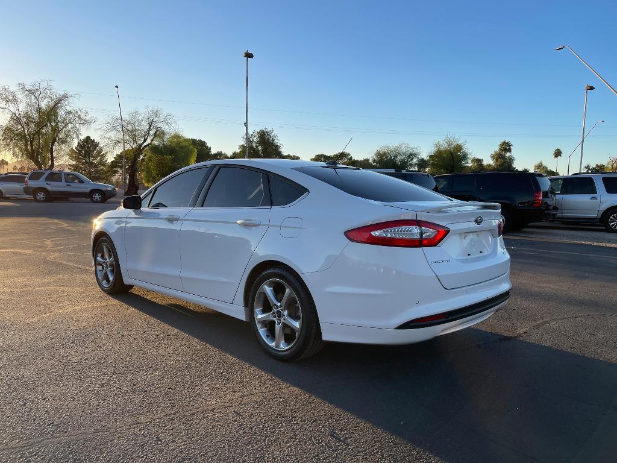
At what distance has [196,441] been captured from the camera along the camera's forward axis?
2521 mm

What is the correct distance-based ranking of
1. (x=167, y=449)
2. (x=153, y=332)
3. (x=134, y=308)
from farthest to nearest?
(x=134, y=308)
(x=153, y=332)
(x=167, y=449)

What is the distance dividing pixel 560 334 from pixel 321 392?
255cm

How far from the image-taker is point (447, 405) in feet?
9.77

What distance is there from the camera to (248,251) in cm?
379

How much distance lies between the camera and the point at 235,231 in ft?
12.9

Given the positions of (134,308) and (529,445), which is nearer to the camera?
(529,445)

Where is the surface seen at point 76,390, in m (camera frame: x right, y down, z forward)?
(-1.50, 1.03, 3.09)

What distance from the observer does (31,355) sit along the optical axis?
3686mm

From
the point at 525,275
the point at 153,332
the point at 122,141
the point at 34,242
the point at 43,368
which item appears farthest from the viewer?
the point at 122,141

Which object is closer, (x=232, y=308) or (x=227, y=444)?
(x=227, y=444)

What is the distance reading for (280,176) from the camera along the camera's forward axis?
3.91m

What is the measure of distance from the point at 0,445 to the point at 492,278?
3268 mm

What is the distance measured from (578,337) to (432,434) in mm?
2429

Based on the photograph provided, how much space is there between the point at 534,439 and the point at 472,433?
1.05ft

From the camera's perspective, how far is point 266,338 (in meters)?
3.78

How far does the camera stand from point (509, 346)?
405 cm

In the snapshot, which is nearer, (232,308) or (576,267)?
(232,308)

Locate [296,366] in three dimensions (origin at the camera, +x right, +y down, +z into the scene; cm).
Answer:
(-9, 101, 356)

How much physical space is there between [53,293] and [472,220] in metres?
4.77

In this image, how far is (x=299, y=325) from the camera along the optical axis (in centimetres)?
349

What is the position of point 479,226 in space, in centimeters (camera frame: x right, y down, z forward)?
(126, -3, 353)

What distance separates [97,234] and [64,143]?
50307 mm
